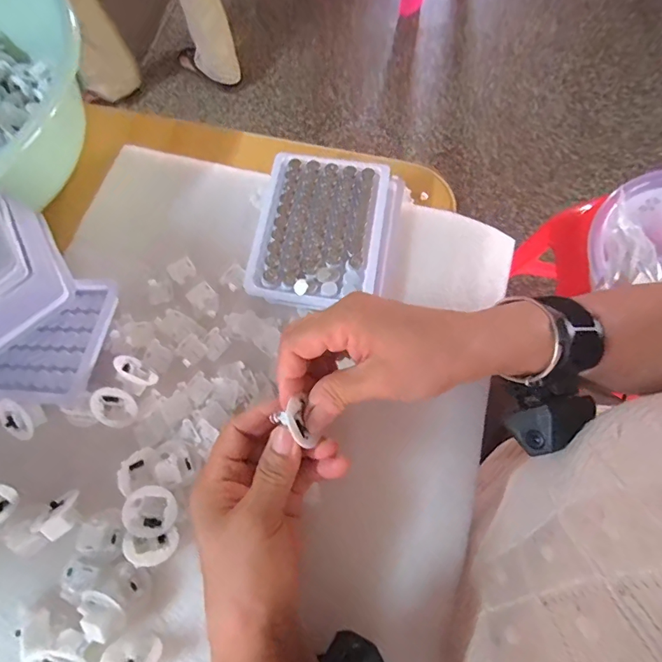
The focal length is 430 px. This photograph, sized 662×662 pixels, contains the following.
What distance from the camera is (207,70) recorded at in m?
1.345

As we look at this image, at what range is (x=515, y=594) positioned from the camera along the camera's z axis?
23.8cm

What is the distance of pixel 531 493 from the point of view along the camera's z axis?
10.91 inches

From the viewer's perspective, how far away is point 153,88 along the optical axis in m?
1.409

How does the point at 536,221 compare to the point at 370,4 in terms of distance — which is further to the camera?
the point at 370,4

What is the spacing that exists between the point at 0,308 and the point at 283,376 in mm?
198

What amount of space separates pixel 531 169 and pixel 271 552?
4.446 ft

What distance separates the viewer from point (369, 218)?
1.139 feet

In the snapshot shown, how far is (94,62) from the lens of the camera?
124.7 centimetres

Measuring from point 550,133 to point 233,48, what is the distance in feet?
3.293

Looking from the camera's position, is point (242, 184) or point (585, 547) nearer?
point (585, 547)

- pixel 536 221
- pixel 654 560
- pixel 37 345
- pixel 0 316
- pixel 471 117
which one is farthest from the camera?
pixel 471 117

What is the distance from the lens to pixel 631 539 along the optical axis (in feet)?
0.656

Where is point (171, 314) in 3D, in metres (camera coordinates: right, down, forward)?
(-0.128, -0.013, 0.345)

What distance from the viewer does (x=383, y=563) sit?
0.290 meters

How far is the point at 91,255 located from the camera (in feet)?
1.181

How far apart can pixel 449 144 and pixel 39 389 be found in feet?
4.261

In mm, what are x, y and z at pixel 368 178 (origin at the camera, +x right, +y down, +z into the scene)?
(31, -126, 356)

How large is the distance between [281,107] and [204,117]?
25.1 centimetres

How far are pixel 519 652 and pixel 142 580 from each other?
0.225 meters

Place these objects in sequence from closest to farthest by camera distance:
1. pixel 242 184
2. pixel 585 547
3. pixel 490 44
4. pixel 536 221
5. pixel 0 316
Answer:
1. pixel 585 547
2. pixel 0 316
3. pixel 242 184
4. pixel 536 221
5. pixel 490 44

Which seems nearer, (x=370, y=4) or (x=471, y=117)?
(x=471, y=117)

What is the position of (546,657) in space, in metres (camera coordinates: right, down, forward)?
(0.099, 0.150, 0.198)
